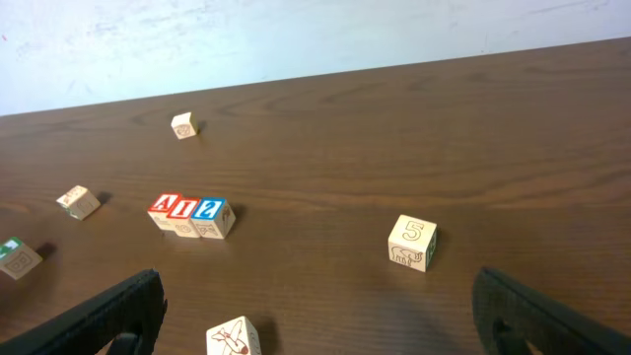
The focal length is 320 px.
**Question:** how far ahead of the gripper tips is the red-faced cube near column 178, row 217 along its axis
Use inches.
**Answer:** Looks like 8.2 in.

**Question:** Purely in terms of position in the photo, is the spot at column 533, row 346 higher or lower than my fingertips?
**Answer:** In the photo, the spot at column 533, row 346 appears lower than the fingertips.

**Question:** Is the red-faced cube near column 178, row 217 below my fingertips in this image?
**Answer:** No.

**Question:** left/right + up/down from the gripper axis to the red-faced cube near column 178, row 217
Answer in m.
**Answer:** The gripper should go 0.138 m left and 0.103 m down.

